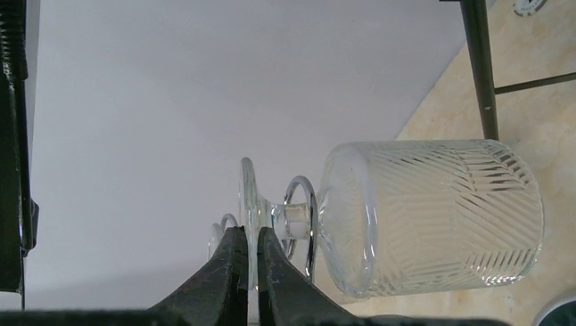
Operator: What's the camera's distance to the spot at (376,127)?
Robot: 24.5 in
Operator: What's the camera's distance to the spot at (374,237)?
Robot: 5.7 in
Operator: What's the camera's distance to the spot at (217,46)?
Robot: 18.9 in
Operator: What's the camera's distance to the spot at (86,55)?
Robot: 17.7 in
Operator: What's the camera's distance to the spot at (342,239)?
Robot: 6.2 in
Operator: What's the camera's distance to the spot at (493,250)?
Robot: 5.9 in
